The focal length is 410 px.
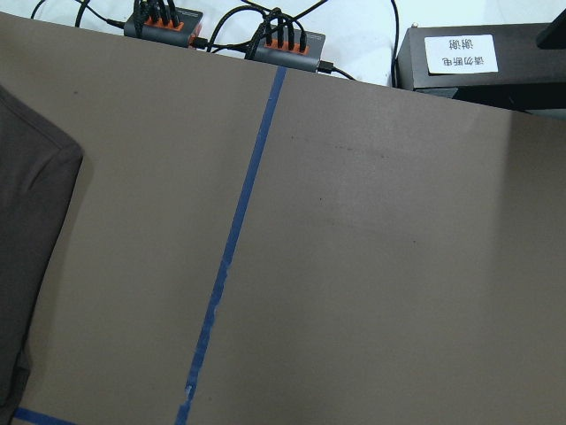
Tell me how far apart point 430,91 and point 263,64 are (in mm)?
198

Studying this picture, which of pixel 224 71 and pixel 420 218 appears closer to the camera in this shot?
pixel 420 218

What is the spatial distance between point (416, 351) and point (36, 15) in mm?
670

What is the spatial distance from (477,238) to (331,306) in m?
0.157

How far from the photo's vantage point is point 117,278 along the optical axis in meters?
0.404

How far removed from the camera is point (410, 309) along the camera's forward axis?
15.17 inches

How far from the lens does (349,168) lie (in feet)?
1.373

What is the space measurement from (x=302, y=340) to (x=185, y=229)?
158 mm

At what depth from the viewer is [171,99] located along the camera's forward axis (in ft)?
1.460

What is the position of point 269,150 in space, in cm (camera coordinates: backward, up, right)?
(-42.7, 6.4, -1.5)

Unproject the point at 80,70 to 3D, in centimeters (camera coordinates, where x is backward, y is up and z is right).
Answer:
(-45.9, 15.8, -22.8)

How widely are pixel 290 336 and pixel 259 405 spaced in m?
0.066

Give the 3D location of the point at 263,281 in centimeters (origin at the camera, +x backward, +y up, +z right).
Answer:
(-39.7, -6.8, -2.0)

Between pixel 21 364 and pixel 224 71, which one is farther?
pixel 224 71

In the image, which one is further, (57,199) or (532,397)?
(57,199)

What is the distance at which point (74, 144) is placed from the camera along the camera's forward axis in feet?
1.431

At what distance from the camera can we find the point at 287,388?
0.373 metres

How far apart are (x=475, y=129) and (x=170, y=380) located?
39.0 centimetres

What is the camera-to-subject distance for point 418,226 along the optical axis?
0.403 metres

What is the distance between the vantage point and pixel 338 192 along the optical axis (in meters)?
0.413

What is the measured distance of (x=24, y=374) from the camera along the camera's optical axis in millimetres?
384
